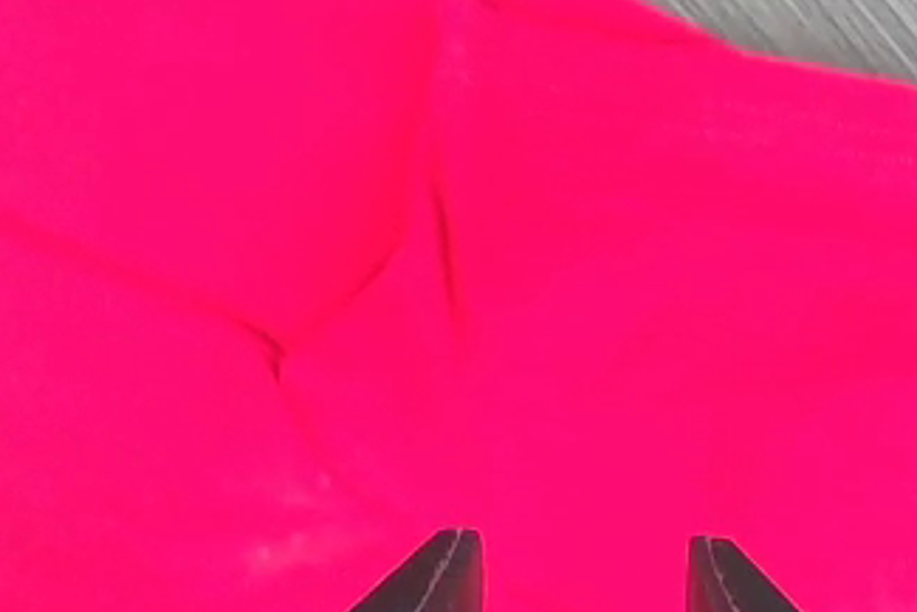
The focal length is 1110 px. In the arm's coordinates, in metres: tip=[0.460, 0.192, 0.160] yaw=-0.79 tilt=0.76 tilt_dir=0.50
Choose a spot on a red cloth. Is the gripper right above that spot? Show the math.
Red cloth: pixel (196, 224)
Going straight down, the gripper lands at: (453, 415)
Gap right in the picture ~ -0.059 m
Gap up in the picture ~ 0.047 m
Picture right, in the arm's axes = (cos(yaw), sin(yaw)) = (cos(-0.79), sin(-0.79)) = (0.704, -0.710)
Picture up, in the arm's axes = (-sin(yaw), cos(yaw)) = (0.710, 0.704)
Move = gap right * picture right + gap up * picture up = -0.059 * (0.704, -0.710) + 0.047 * (0.710, 0.704) = (-0.008, 0.075) m
Target = tip + move = (0.460, 0.192) + (-0.008, 0.075) = (0.452, 0.267) m
Distance to move = sqrt((-0.008)**2 + 0.075**2) = 0.075 m
Lined up (within 0.02 m)? 0.075 >= 0.02, so no
